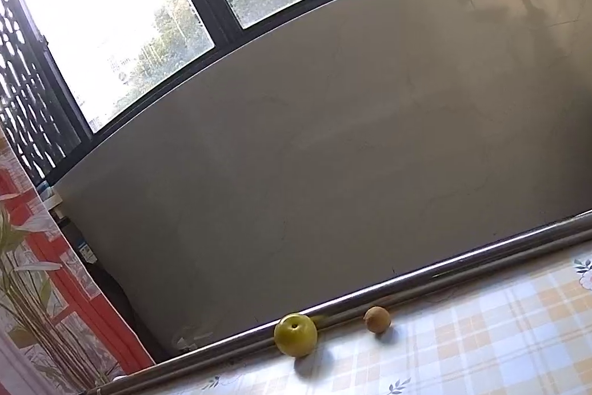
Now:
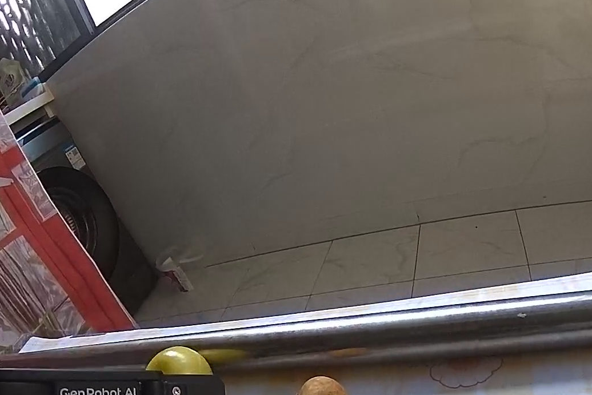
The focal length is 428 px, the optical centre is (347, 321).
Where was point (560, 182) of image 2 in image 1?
[506, 216]
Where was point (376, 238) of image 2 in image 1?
hidden
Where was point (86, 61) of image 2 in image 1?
[91, 165]
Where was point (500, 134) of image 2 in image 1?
[450, 187]
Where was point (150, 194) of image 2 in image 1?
[159, 281]
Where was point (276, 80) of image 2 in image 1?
[262, 171]
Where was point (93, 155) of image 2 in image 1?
[104, 250]
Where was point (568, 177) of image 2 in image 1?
[511, 211]
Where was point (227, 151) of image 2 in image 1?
[227, 236]
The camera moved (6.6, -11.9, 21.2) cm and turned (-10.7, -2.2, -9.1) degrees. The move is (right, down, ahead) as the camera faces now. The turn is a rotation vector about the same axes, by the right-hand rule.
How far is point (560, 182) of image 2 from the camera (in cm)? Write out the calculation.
Match in image 1: (506, 216)
Lens distortion: too large to triangulate
Depth by eye ≈ 107.3 cm
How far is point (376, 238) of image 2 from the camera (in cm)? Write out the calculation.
Match in image 1: hidden, so can't triangulate
Depth by eye ≈ 130.9 cm
